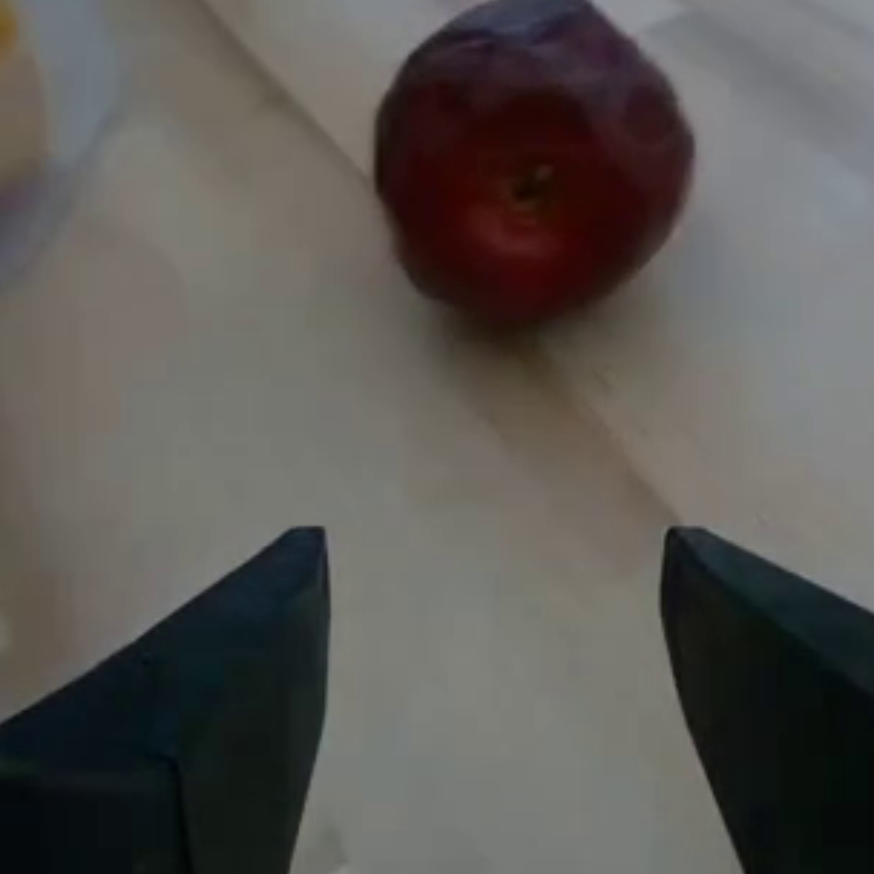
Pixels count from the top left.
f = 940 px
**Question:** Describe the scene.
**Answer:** A dark, dimly lit gripper reaches in from the bottom corners over a pale wooden surface. A round, dark red fruit rests near the top. Part of a pale object with a bit of yellow-orange shows at the upper left edge.

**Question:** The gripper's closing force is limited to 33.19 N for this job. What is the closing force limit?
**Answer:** The closing force limit is 33.19 N.

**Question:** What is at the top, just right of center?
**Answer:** A dark red, apple-like fruit.

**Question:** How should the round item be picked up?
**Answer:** Center the open jaws around its sides and close gently so it doesn't bruise or roll away.

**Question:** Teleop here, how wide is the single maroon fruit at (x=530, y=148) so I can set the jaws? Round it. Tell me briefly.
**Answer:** Edge to edge, the single maroon fruit at (x=530, y=148) spans 7cm.

